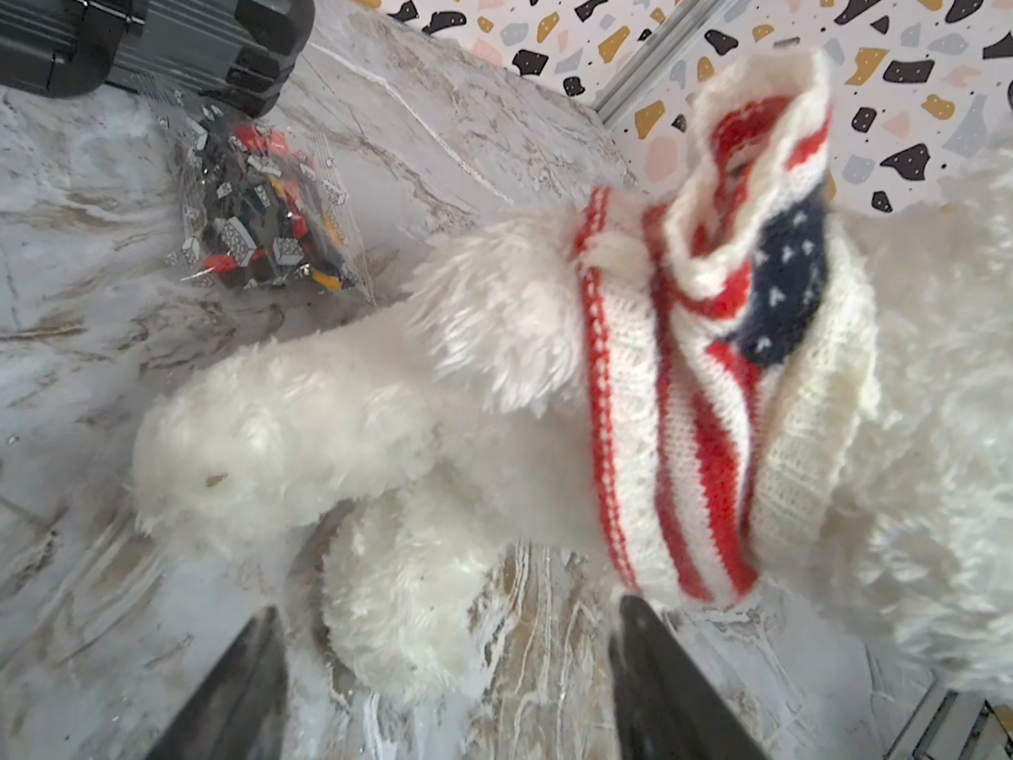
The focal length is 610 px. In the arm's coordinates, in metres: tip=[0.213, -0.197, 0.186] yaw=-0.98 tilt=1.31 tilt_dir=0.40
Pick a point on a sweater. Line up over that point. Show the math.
Sweater: pixel (701, 381)
Spot straight below the gripper: below the picture
Offset right in the picture ≈ 0.043 m
Offset up in the picture ≈ 0.047 m
Picture right, in the arm's axes = (cos(yaw), sin(yaw)) = (cos(-0.98), sin(-0.98)) = (0.557, -0.830)
Picture up, in the arm's axes = (-sin(yaw), cos(yaw)) = (0.830, 0.557)
Move = offset right × picture right + offset up × picture up = 0.043 × (0.557, -0.830) + 0.047 × (0.830, 0.557) = (0.063, -0.010) m
Goal = tip + move = (0.213, -0.197) + (0.063, -0.010) = (0.276, -0.207) m
Distance to move = √(0.063² + (-0.010)²) = 0.064 m
Lined up before the move (within 0.02 m)? 0.064 ≥ 0.02, so no
